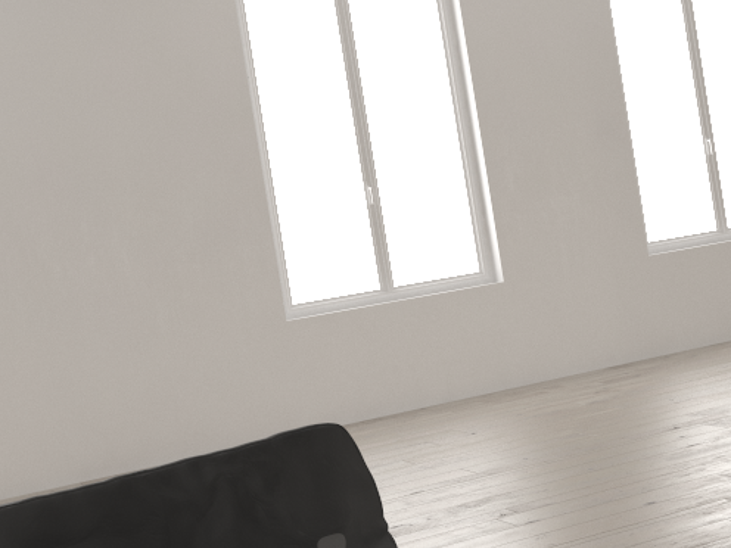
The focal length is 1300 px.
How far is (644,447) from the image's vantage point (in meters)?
6.79

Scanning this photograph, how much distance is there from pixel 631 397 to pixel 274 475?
656 cm

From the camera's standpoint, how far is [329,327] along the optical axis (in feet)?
31.5

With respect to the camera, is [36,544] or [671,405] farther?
[671,405]

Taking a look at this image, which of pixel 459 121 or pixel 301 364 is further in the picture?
pixel 459 121

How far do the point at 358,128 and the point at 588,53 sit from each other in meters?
2.06

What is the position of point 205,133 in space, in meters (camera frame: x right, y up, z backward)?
(-1.13, 1.00, -9.32)

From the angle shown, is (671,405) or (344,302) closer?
(671,405)

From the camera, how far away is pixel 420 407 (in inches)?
387

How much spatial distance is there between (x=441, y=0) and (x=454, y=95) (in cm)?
74

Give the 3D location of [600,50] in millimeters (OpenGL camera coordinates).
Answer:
(1912, 1816, -10478)

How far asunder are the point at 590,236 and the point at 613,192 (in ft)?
1.40

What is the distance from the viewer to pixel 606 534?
513 centimetres

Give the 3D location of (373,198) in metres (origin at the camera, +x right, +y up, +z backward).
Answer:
(0.06, 0.57, -9.84)

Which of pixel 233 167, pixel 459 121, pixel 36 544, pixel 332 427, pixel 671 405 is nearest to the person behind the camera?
pixel 36 544

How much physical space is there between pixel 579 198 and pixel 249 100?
279 centimetres

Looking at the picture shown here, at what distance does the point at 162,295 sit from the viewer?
9.17m

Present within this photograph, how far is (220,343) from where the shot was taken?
30.5ft

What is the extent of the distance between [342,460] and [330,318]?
7156mm

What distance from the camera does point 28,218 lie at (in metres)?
8.87

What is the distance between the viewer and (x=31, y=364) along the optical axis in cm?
885

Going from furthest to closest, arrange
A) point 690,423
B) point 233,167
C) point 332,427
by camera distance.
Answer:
point 233,167 > point 690,423 > point 332,427

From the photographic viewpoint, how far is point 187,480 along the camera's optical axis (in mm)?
2268
